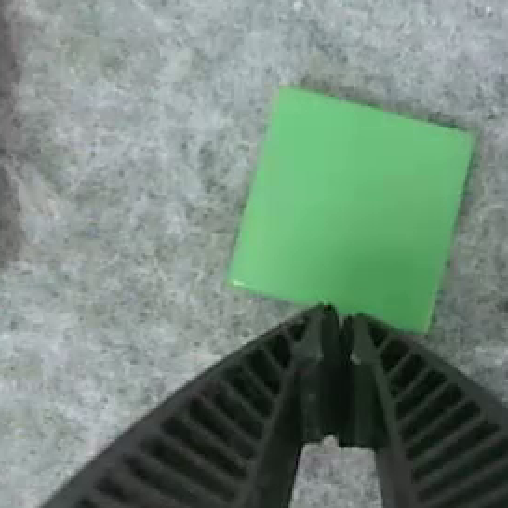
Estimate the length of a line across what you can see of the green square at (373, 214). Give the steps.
Physical span ≈ 3.6 cm
Endpoints: (249, 183), (453, 235)
Span in pixels = √((453 − 249)² + (235 − 183)²) = 211 px
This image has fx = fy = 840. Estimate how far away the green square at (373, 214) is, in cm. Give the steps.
Depth = focal length × physical span / span in pixels = 840 × 3.6 / 211 = 14.3 cm
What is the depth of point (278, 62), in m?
0.149
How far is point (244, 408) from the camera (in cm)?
10.6
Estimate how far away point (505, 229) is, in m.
0.153
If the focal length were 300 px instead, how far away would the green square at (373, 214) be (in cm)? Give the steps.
Depth = focal length × physical span / span in pixels = 300 × 3.6 / 211 = 5.1 cm
